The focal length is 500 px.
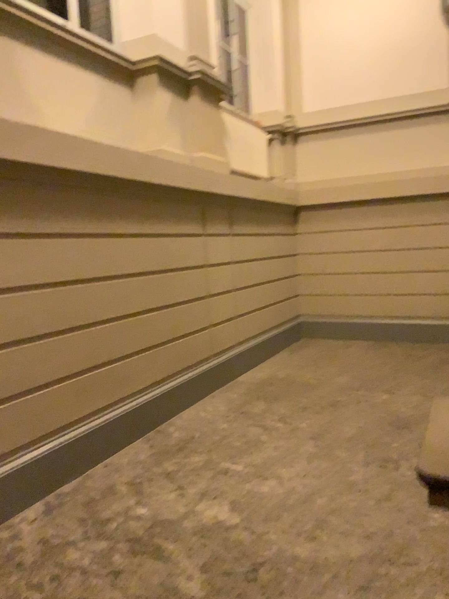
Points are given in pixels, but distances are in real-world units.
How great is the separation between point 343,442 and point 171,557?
5.33 feet

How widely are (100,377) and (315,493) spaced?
5.47 ft

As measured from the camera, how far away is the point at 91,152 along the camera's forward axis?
3.34m

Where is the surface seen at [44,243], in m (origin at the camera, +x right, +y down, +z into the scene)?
(-1.10, -0.30, 3.04)

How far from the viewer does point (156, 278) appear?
420 cm

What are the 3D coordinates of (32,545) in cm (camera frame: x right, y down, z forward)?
(-94, 124, 245)

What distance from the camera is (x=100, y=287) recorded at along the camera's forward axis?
353cm

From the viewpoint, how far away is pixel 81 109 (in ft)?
12.9

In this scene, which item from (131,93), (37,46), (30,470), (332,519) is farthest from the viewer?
(131,93)

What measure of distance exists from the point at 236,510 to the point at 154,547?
1.65 feet

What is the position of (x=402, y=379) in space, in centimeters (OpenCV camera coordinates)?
(173, 83, 481)

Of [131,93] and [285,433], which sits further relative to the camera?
[131,93]

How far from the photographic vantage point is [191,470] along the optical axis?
3.21 m

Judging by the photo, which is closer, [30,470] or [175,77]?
[30,470]

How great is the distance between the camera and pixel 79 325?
3.33m

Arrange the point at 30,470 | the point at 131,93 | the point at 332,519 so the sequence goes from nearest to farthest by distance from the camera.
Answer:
the point at 332,519, the point at 30,470, the point at 131,93

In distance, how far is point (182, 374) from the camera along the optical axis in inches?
179

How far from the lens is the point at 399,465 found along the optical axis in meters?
3.08

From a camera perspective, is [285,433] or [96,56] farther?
[96,56]

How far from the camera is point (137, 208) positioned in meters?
3.94

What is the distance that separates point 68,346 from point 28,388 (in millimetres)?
398

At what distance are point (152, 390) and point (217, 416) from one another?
59 centimetres

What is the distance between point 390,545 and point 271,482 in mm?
841
